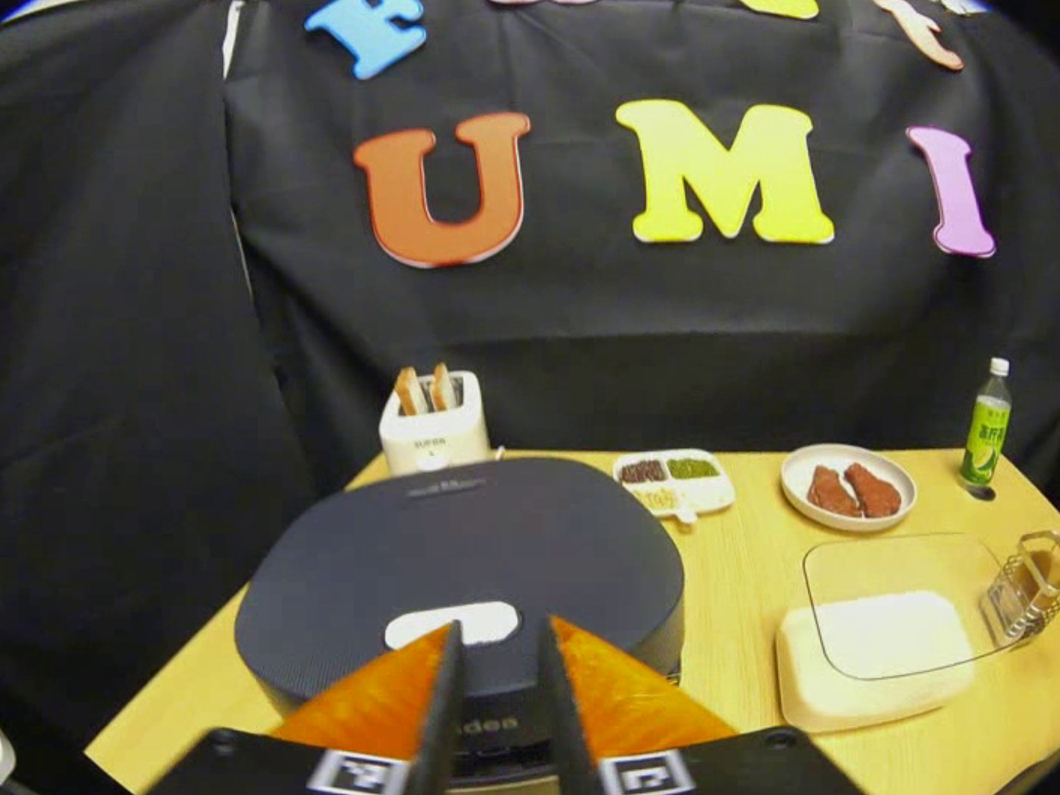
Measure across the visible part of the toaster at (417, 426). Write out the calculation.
Physical span ~ 12.8 cm
Edge pixels: (380, 434), (483, 412)
Apparent span = sqrt((483 - 380)**2 + (434 - 412)**2) = 105 px
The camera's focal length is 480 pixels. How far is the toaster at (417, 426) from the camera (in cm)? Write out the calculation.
Distance = focal length * physical span / apparent span = 480 * 12.8 / 105 = 58.5 cm
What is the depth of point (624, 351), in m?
0.813
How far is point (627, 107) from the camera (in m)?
0.624
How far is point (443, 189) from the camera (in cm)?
73.7
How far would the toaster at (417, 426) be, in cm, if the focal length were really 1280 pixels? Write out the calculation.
Distance = focal length * physical span / apparent span = 1280 * 12.8 / 105 = 156.0 cm
